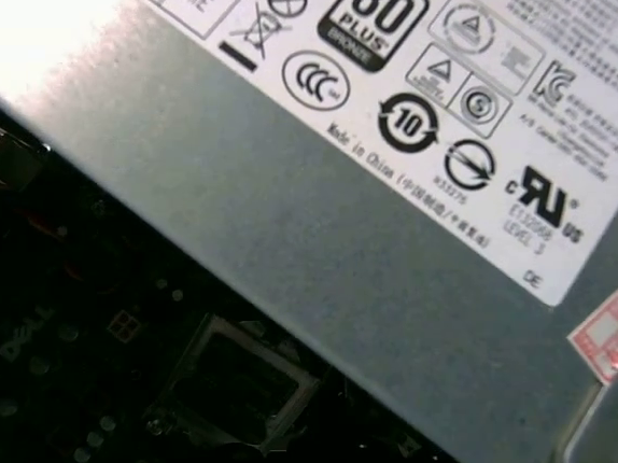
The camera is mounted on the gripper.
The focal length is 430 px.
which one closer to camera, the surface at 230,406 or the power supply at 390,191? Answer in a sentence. Between the surface at 230,406 and the power supply at 390,191, the lens is nearest to the power supply at 390,191.
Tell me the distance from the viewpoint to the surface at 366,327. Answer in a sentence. Seen from the camera, the surface at 366,327 lies at a depth of 0.044 meters.
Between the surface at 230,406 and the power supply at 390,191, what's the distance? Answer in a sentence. Measured point to point, the surface at 230,406 and the power supply at 390,191 are 0.156 meters apart.
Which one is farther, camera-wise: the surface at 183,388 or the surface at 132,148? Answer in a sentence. Of the surface at 183,388 and the surface at 132,148, the camera is farther from the surface at 183,388.
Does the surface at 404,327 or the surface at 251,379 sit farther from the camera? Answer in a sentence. For the surface at 404,327 versus the surface at 251,379, the deeper object is the surface at 251,379.
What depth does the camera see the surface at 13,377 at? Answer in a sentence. The camera is separated from the surface at 13,377 by 0.168 meters.
